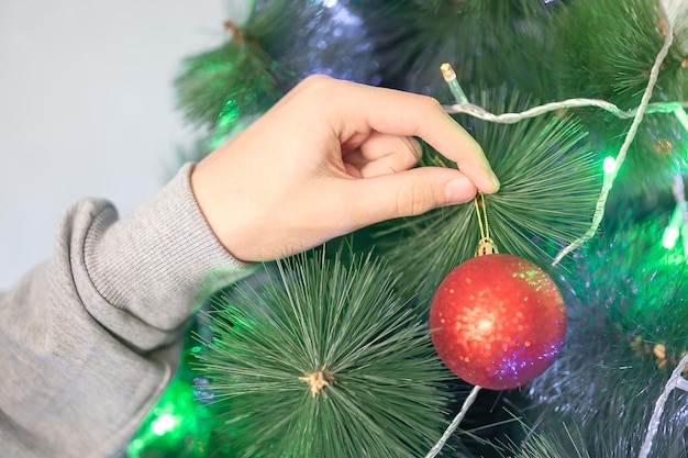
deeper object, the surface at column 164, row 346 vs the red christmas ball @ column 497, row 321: surface at column 164, row 346
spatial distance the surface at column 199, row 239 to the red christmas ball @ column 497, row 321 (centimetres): 18.7
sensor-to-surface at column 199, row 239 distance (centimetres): 50.0
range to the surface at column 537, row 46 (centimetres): 47.4
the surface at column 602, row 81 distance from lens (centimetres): 45.5
